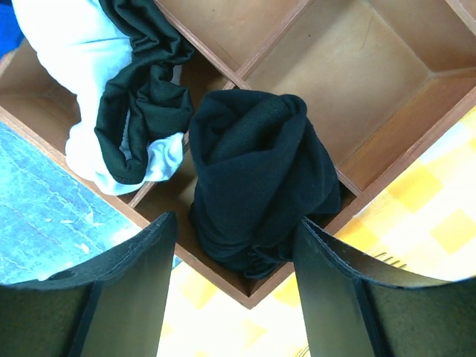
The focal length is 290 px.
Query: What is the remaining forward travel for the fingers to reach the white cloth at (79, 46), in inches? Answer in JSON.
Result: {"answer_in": 1.9}
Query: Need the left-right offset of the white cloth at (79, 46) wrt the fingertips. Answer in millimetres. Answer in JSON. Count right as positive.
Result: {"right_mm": -67}
